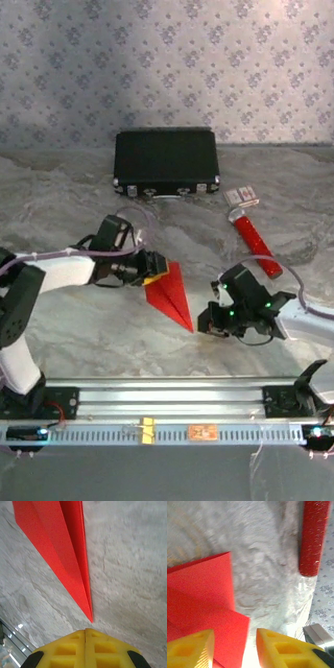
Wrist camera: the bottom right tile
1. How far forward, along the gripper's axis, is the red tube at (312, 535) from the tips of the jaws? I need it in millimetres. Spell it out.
one hundred ninety-three millimetres
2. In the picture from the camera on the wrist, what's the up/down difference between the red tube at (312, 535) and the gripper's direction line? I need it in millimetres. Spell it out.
forty-six millimetres up
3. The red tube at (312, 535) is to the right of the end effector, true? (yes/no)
yes
